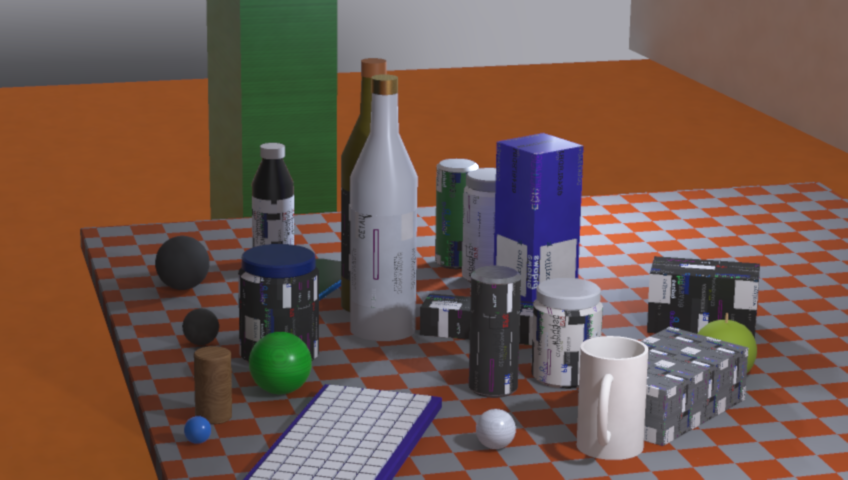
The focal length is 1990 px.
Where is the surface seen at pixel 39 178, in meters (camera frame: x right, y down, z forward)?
(-1.061, -0.170, 5.492)

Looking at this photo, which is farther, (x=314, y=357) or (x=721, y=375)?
(x=314, y=357)

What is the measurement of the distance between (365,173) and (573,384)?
337 millimetres

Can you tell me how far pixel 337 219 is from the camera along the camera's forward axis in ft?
9.003

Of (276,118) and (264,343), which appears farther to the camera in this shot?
(276,118)

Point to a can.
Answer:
(450, 211)

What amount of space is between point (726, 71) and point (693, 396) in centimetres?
462.4

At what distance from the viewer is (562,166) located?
229.3 centimetres

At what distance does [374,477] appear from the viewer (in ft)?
6.195

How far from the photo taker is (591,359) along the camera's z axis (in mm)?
1954

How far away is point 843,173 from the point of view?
565.6 centimetres

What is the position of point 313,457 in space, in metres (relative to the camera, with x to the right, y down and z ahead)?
(-0.107, 0.211, 1.928)

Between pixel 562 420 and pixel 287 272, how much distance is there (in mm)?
343

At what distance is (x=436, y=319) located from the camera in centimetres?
229.6

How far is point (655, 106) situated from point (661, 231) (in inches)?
147.13

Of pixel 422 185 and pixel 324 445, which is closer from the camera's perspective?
pixel 324 445

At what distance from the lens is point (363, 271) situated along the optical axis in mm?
2270

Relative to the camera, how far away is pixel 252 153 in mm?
3334
